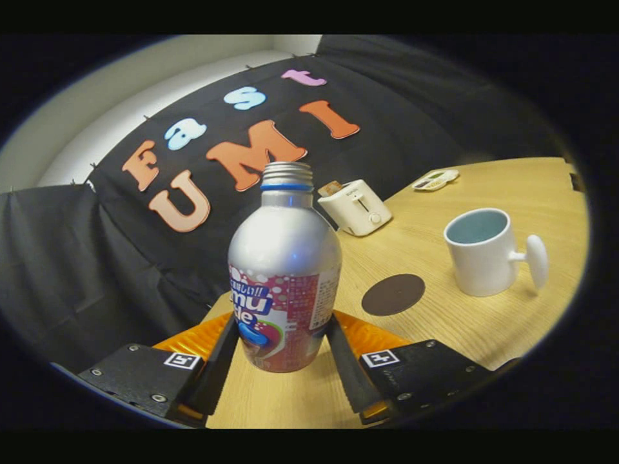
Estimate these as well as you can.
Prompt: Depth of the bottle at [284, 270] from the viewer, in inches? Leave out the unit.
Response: 3.6

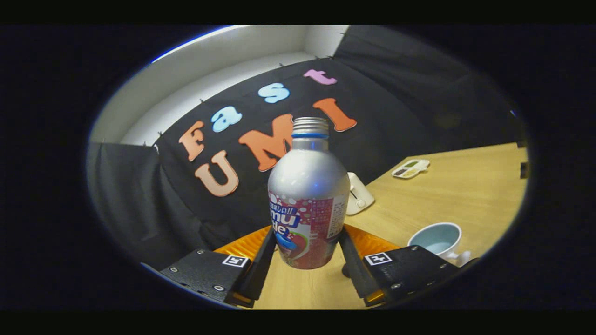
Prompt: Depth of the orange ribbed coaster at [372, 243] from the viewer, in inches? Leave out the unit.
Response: 3.7

